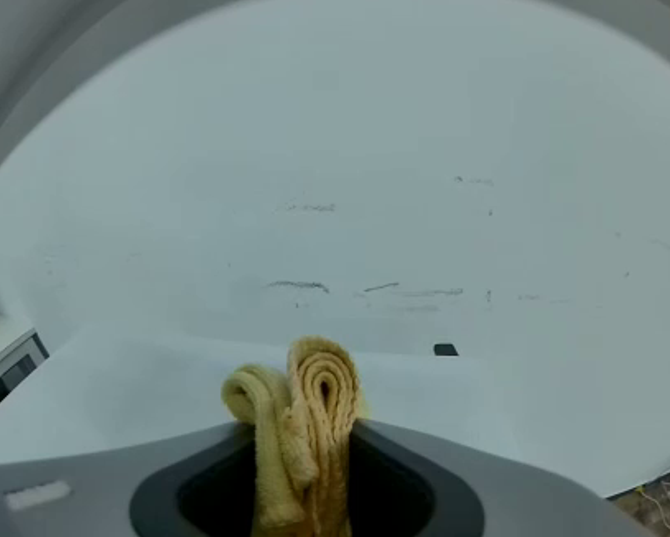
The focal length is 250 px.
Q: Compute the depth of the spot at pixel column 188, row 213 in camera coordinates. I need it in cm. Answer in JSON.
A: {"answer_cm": 30.3}
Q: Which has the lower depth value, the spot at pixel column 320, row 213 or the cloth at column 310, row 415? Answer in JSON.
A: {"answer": "cloth at column 310, row 415"}
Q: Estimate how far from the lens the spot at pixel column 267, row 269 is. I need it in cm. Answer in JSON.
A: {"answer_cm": 31.5}
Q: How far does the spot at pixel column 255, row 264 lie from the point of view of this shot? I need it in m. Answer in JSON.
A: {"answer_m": 0.315}
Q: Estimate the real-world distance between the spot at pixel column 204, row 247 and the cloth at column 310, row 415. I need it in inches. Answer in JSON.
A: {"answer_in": 11.9}
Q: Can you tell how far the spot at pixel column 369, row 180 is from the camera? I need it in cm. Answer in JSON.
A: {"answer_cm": 26.0}
